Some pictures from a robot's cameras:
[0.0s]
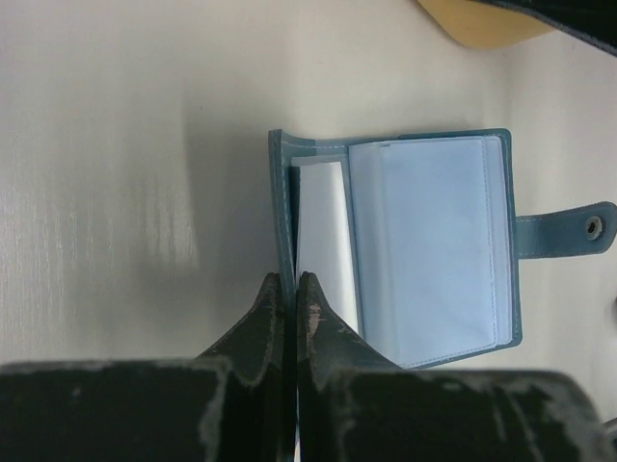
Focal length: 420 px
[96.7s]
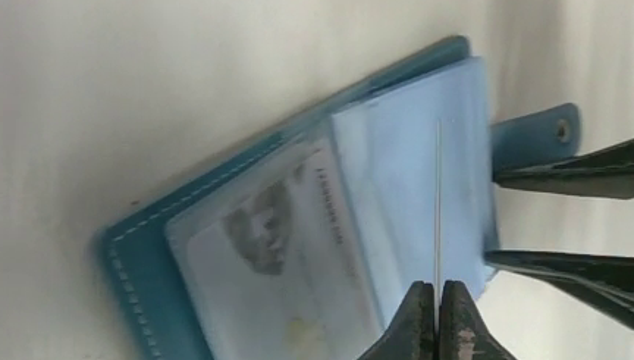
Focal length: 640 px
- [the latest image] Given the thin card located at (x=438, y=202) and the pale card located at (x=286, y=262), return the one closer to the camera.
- the pale card
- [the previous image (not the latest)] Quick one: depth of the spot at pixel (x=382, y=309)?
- 17.2 centimeters
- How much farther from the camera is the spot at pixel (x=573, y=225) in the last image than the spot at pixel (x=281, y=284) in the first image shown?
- 20.5 centimeters
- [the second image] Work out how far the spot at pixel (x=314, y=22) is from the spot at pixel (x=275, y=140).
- 3.7 centimeters
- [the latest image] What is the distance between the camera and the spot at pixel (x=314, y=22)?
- 18.9 centimeters
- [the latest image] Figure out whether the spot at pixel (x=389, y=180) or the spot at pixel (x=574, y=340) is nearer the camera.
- the spot at pixel (x=389, y=180)
